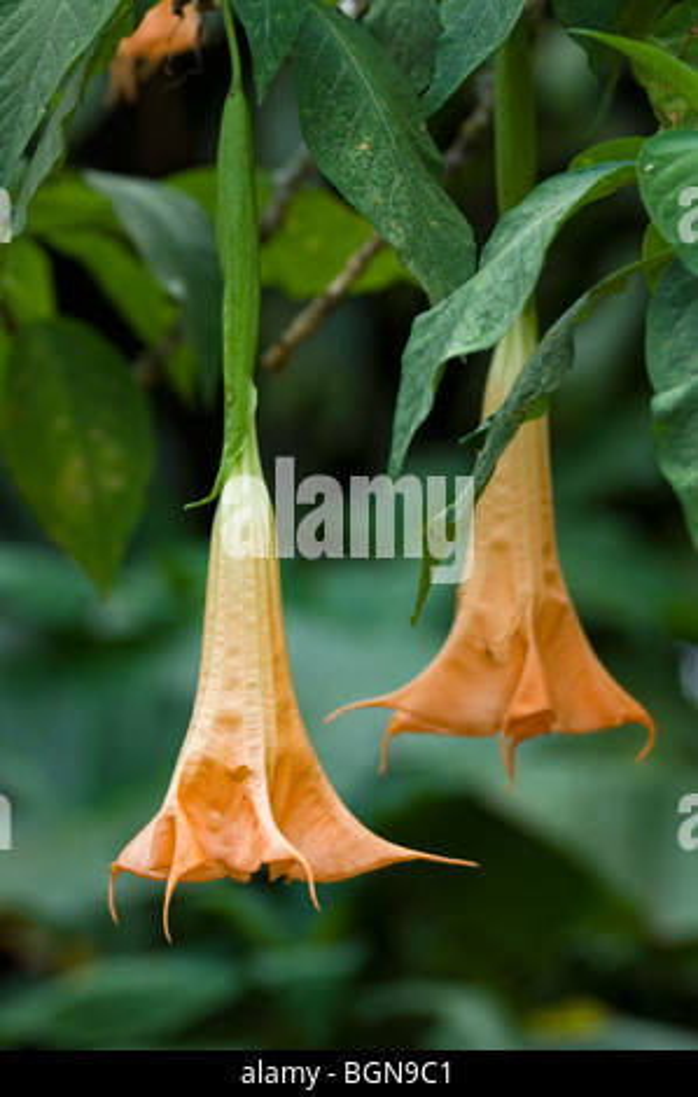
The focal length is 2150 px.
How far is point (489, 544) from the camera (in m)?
0.917
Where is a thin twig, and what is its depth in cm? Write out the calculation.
Location: (320, 306)
Edge pixels: (267, 367), (381, 236)
Size in the image = √((381 - 267)² + (367 - 236)²) = 174 px
Actual size ≈ 9.6 cm
Depth = focal length · actual size / size in the image = 2150 · 9.6 / 174 = 118.6 cm
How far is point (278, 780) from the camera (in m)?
0.816
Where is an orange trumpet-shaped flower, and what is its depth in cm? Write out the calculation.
Location: (250, 736)
Edge pixels: (250, 442), (255, 871)
Size in the image = √((255 - 250)² + (871 - 442)²) = 429 px
Actual size ≈ 16.3 cm
Depth = focal length · actual size / size in the image = 2150 · 16.3 / 429 = 81.7 cm
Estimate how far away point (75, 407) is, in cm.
120.4
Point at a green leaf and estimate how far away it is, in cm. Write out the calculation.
Location: (491, 292)
Edge pixels: (391, 474), (598, 164)
Size in the image = √((598 - 391)² + (474 - 164)²) = 373 px
Actual size ≈ 13.2 cm
Depth = focal length · actual size / size in the image = 2150 · 13.2 / 373 = 76.1 cm
